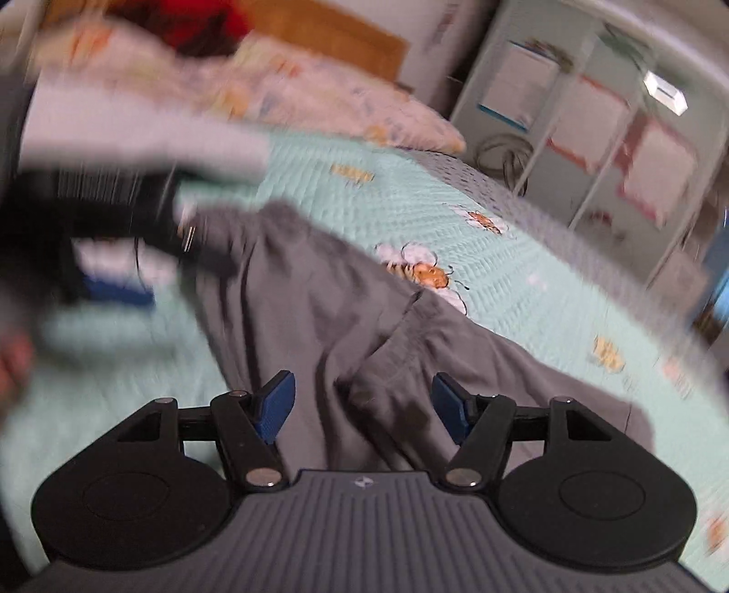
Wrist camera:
range to the spot at pixel column 566, row 211: 204 centimeters
range to the spot at pixel column 485, row 73: 204 centimeters
range to the spot at pixel column 473, row 245: 57 centimeters
